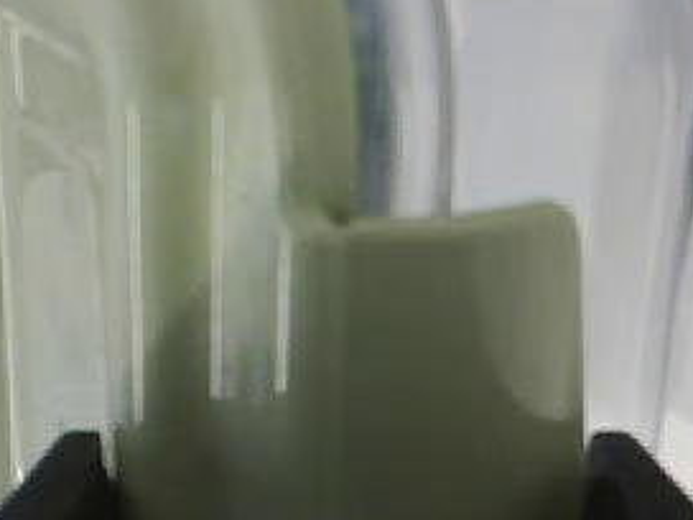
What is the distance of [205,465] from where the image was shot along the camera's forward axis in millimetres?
105

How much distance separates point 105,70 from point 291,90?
0.066ft

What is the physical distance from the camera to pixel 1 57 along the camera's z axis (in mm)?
144

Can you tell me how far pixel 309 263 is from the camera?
91 millimetres

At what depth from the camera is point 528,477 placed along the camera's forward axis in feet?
0.334

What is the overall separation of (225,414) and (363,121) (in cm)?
2.7

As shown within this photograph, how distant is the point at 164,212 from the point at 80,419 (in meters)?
0.048

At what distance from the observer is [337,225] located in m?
0.092

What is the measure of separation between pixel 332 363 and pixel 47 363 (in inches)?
2.60

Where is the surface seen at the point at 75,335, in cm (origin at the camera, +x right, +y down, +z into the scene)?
(-3.0, 0.8, 13.9)

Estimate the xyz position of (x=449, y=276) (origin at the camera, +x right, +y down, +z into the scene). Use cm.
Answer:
(0.8, 0.1, 9.3)

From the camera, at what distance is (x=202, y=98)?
0.325 ft

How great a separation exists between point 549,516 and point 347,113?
0.038 meters

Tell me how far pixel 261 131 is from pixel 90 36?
2.4 cm

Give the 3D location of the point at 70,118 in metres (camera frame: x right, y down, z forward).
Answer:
(-0.028, -0.014, 0.127)

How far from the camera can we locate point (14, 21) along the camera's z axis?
0.136 m

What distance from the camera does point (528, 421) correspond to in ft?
0.329

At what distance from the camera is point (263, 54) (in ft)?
0.306
